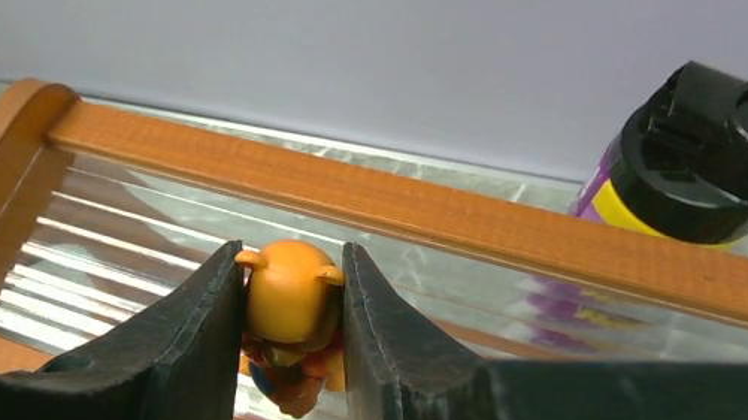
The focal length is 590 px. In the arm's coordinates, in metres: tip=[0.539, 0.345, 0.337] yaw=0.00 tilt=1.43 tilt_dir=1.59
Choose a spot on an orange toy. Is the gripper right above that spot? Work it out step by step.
Orange toy: at (294, 301)
Spot straight below the gripper: (292, 258)
Offset right in the picture ≈ 0.002 m
Offset up in the picture ≈ -0.016 m
Picture right, in the arm's axes = (cos(yaw), sin(yaw)) = (cos(0.00), sin(0.00)) = (1.000, 0.000)
Picture up, in the arm's axes = (-sin(yaw), cos(yaw)) = (0.000, 1.000)
Move = offset right * picture right + offset up * picture up = 0.002 * (1.000, 0.000) + (-0.016) * (0.000, 1.000) = (0.002, -0.016) m
Goal = tip + move = (0.539, 0.345) + (0.002, -0.016) = (0.541, 0.329) m
Length of the move = sqrt(0.002^2 + (-0.016)^2) = 0.016 m
Lined up (within 0.02 m)? 0.016 < 0.02, so yes
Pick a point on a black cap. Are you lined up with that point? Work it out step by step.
Black cap: at (705, 150)
Spot straight below the gripper: (292, 258)
Offset right in the picture ≈ 0.146 m
Offset up in the picture ≈ 0.064 m
Picture right, in the arm's axes = (cos(yaw), sin(yaw)) = (cos(0.00), sin(0.00)) = (1.000, 0.000)
Picture up, in the arm's axes = (-sin(yaw), cos(yaw)) = (0.000, 1.000)
Move = offset right * picture right + offset up * picture up = 0.146 * (1.000, 0.000) + 0.064 * (0.000, 1.000) = (0.146, 0.064) m
Goal = tip + move = (0.539, 0.345) + (0.146, 0.064) = (0.685, 0.409) m
Length of the move = sqrt(0.146^2 + 0.064^2) = 0.159 m
Lined up (within 0.02 m)? 0.159 >= 0.02, so no
